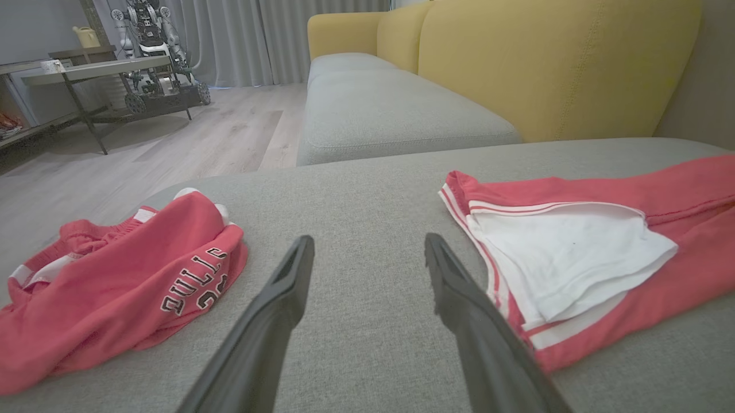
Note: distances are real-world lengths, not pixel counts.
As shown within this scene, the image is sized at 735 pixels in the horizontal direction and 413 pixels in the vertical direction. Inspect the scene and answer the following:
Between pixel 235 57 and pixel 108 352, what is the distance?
3.939m

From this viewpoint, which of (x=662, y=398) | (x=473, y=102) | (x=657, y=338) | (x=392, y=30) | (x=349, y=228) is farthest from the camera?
(x=392, y=30)

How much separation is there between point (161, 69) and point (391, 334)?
3099 mm

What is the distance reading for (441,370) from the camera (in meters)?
0.178

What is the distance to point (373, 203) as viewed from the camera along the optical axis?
1.078ft

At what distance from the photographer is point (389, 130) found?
663mm

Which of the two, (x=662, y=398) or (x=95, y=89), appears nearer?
(x=662, y=398)

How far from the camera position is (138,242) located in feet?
0.705

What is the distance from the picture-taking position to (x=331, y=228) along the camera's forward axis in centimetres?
29.3

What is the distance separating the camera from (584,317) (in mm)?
190

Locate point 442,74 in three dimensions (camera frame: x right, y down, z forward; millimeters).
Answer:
(330, -636, 1222)

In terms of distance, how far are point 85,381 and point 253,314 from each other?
205 millimetres

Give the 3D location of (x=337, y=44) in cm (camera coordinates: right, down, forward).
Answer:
(-27.7, -162.0, 256.5)

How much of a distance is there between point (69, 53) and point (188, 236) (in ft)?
9.838

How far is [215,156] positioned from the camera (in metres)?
1.515

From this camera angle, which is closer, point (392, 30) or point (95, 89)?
point (392, 30)

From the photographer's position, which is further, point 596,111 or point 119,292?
point 596,111

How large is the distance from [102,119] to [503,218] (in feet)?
9.321

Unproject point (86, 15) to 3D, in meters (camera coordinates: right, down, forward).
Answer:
(-2.488, -1.811, 2.292)

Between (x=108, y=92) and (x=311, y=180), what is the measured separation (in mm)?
3379

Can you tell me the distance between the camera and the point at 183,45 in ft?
10.280

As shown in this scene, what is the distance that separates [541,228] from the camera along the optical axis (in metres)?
0.254

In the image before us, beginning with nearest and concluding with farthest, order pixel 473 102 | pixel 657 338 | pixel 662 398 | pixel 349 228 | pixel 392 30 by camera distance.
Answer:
pixel 662 398
pixel 657 338
pixel 349 228
pixel 473 102
pixel 392 30
